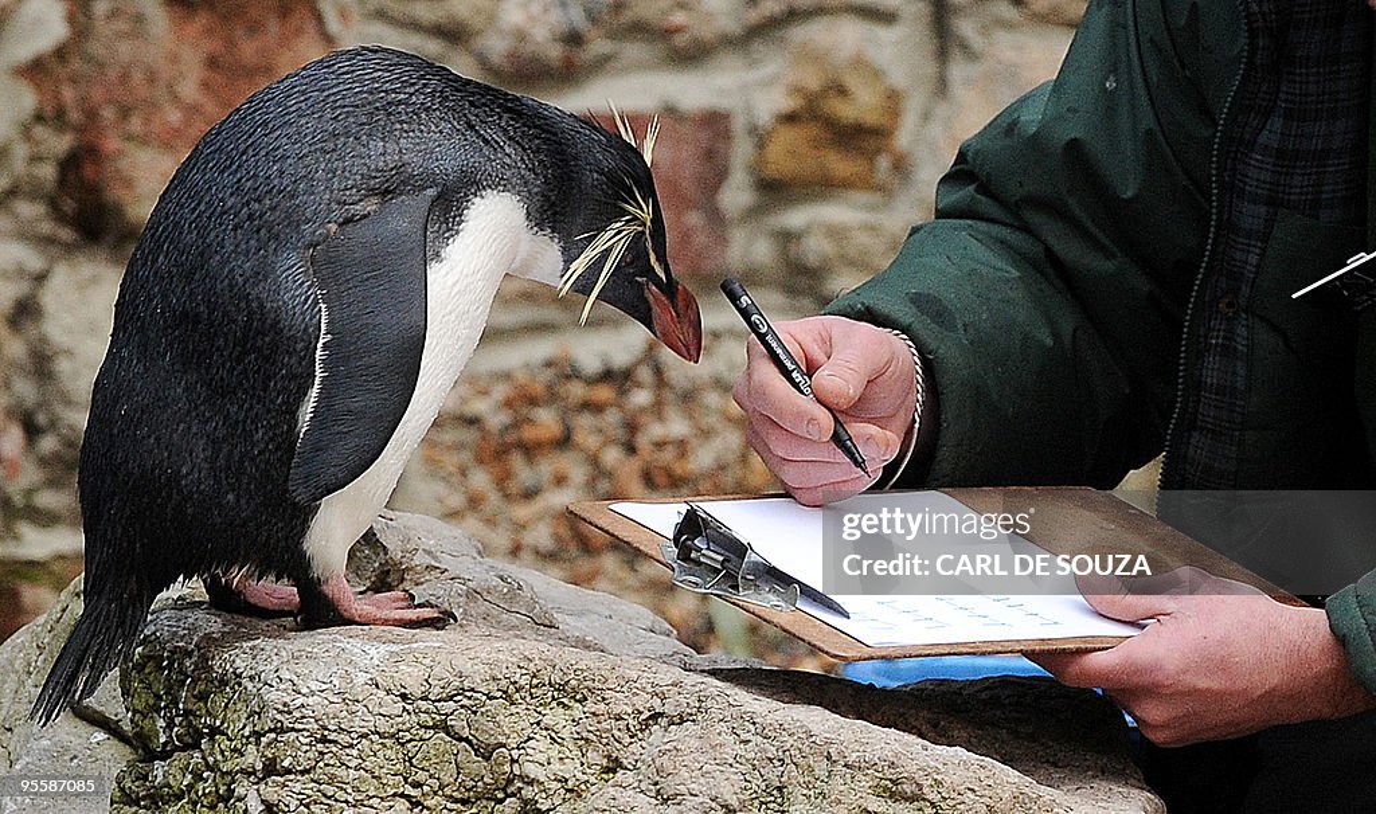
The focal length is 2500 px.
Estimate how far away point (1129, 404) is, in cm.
157.5
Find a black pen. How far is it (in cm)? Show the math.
Pixel: (789, 364)
Endpoints: (724, 280), (868, 474)
Apparent size = √((868 - 724)² + (474 - 280)²) = 242 px
Real size ≈ 13.5 cm
Distance = focal length · real size / apparent size = 2500 · 13.5 / 242 = 139.5 cm
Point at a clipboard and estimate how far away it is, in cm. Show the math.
Pixel: (1051, 531)
Endpoints: (573, 515), (1300, 602)
Apparent size = √((1300 - 573)² + (602 - 515)²) = 732 px
Real size ≈ 38.6 cm
Distance = focal length · real size / apparent size = 2500 · 38.6 / 732 = 131.8 cm
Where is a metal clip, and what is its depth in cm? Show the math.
Pixel: (733, 567)
Endpoints: (673, 537), (848, 618)
Apparent size = √((848 - 673)² + (618 - 537)²) = 193 px
Real size ≈ 9.7 cm
Distance = focal length · real size / apparent size = 2500 · 9.7 / 193 = 125.6 cm
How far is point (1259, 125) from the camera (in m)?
1.41
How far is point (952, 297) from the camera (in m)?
1.50
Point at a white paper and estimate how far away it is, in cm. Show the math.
Pixel: (883, 614)
Endpoints: (612, 507), (1140, 630)
Apparent size = √((1140 - 612)² + (630 - 507)²) = 542 px
Real size ≈ 27.2 cm
Distance = focal length · real size / apparent size = 2500 · 27.2 / 542 = 125.5 cm
